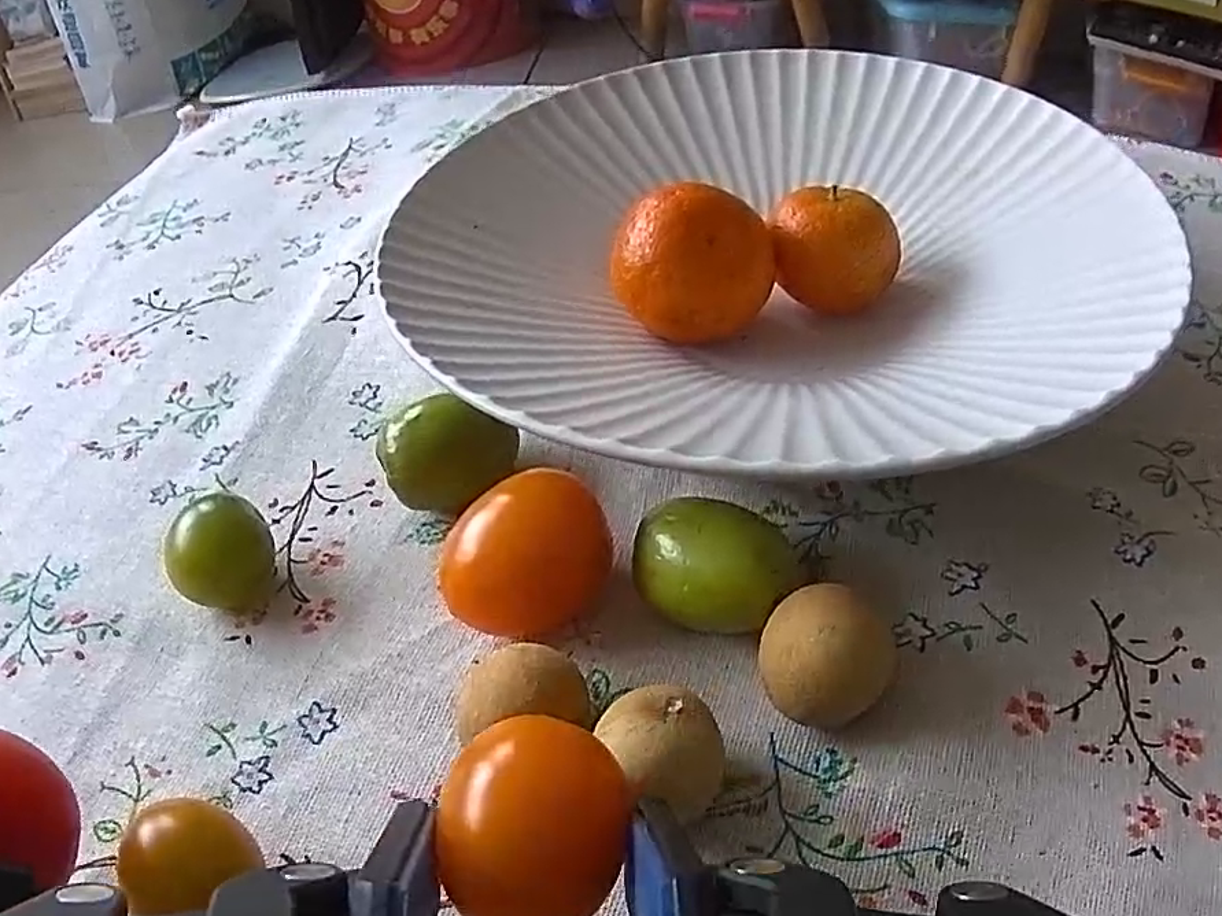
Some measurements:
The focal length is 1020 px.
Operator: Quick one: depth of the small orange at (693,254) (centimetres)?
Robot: 23.5
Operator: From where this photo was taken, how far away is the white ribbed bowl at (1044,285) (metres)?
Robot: 0.225
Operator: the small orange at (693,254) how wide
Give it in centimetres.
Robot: 4.1
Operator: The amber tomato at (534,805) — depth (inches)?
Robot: 5.2
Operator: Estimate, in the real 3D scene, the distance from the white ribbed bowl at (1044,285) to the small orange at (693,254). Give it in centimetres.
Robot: 9.0
